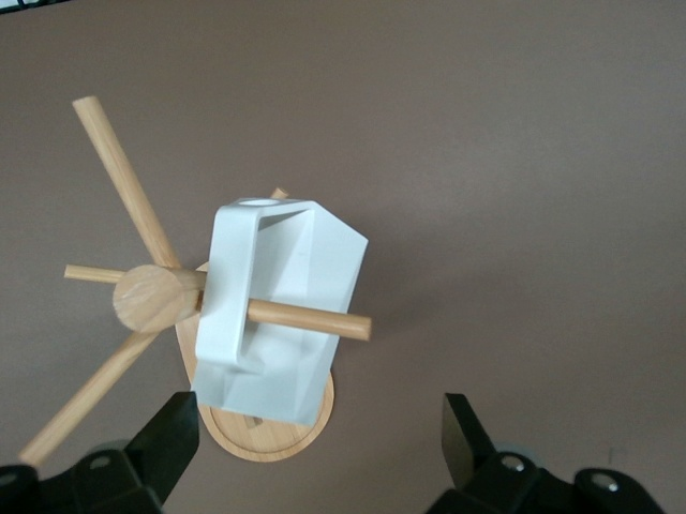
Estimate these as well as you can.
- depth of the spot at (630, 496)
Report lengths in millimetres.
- 92 millimeters
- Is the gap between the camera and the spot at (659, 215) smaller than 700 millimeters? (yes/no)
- Yes
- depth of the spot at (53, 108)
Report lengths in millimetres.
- 415 millimeters
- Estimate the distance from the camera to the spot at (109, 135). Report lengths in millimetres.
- 172 millimeters
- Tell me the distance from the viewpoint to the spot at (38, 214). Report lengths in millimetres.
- 409 millimeters
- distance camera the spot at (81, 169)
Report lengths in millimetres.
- 418 millimeters
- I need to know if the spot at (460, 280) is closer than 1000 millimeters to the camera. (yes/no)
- Yes
